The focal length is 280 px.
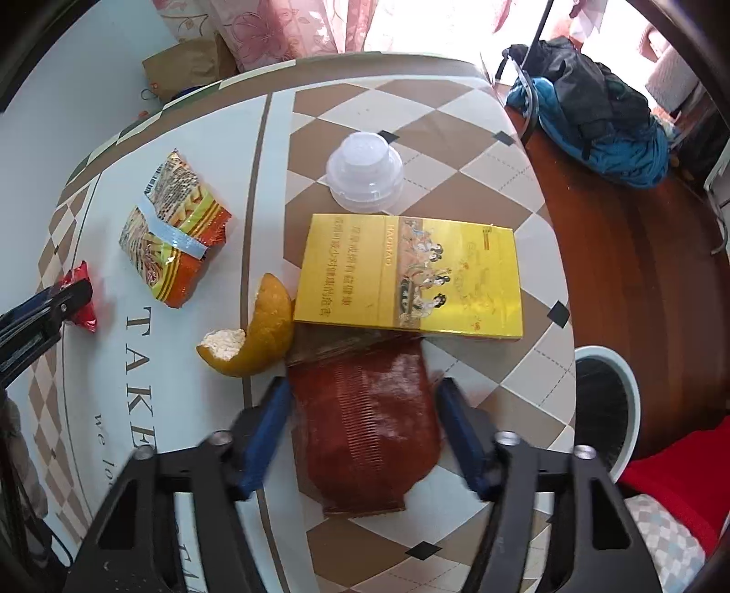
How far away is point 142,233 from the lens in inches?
5.14

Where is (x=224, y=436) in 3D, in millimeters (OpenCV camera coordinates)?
(-44, 40, 75)

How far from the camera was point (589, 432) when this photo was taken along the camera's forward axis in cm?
33.4

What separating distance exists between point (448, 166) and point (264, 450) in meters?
0.167

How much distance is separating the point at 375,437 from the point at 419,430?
1.8 cm

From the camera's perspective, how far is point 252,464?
0.230 ft

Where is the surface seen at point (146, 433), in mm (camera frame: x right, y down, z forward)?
(-139, 79, 129)

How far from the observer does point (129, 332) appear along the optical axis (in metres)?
0.143

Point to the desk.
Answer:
[525, 256]

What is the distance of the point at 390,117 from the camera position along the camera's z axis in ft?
0.510

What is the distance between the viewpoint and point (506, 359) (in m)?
0.122

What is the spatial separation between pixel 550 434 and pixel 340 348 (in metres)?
0.119

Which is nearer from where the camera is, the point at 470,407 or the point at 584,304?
the point at 470,407

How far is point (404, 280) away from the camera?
12.0 cm

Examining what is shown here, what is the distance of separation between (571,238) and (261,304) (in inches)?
30.31

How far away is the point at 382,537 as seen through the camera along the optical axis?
0.360 feet

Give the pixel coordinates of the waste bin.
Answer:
(612,411)

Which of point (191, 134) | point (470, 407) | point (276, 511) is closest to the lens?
point (470, 407)

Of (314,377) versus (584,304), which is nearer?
(314,377)
